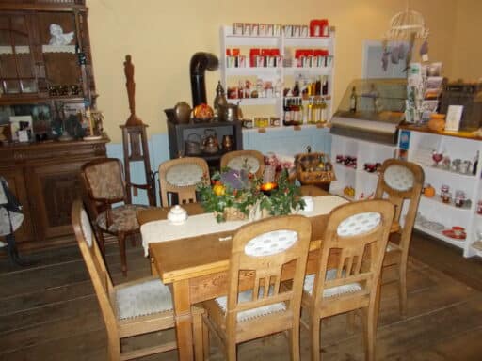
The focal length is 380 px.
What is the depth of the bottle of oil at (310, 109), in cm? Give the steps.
Endpoints: (309, 99), (308, 123)
Real size ~ 31.0 cm
Size in the image = sqrt((309 - 308)**2 + (123 - 99)**2) = 24 px
Depth = focal length * real size / size in the image = 380 * 31.0 / 24 = 490.8 cm
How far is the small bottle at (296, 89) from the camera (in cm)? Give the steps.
Endpoints: (296, 80), (295, 96)
Real size ~ 19.7 cm
Size in the image = sqrt((296 - 295)**2 + (96 - 80)**2) = 16 px
Depth = focal length * real size / size in the image = 380 * 19.7 / 16 = 467.9 cm
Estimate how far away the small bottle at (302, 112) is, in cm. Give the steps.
Endpoints: (302, 97), (303, 124)
Real size ~ 33.0 cm
Size in the image = sqrt((303 - 302)**2 + (124 - 97)**2) = 27 px
Depth = focal length * real size / size in the image = 380 * 33.0 / 27 = 464.4 cm
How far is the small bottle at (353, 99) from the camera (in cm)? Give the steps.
Endpoints: (354, 86), (352, 112)
Real size ~ 30.9 cm
Size in the image = sqrt((354 - 352)**2 + (112 - 86)**2) = 26 px
Depth = focal length * real size / size in the image = 380 * 30.9 / 26 = 451.6 cm
